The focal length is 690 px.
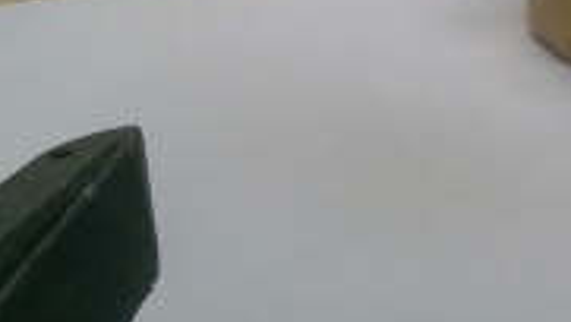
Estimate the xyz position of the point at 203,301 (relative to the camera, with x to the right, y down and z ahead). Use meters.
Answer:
(-0.022, 0.040, 0.209)

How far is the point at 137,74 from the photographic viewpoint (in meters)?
0.332

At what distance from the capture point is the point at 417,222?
22.8cm

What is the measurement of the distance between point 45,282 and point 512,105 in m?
0.245

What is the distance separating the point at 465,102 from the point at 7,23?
248mm

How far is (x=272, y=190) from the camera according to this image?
0.249 metres

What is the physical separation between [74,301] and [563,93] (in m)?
0.262

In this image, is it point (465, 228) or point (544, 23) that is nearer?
point (465, 228)

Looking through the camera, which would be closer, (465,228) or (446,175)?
(465,228)

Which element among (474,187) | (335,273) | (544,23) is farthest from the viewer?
(544,23)

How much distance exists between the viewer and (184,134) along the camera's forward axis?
0.285 m

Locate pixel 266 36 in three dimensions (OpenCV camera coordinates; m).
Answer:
(-0.009, -0.065, 0.357)

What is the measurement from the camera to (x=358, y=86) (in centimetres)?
30.7

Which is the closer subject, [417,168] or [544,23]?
[417,168]

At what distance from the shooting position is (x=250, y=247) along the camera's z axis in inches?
8.87

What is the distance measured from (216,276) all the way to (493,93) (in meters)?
0.152

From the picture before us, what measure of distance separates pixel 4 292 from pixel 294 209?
0.173 m

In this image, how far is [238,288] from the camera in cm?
21.1

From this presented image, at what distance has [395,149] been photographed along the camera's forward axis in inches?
10.40

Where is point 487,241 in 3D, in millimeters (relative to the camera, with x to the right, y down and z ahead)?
(65, 26, 217)

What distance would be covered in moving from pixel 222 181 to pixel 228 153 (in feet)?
0.060

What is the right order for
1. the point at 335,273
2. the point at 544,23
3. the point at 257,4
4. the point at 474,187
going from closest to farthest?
1. the point at 335,273
2. the point at 474,187
3. the point at 544,23
4. the point at 257,4

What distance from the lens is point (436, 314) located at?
195 mm
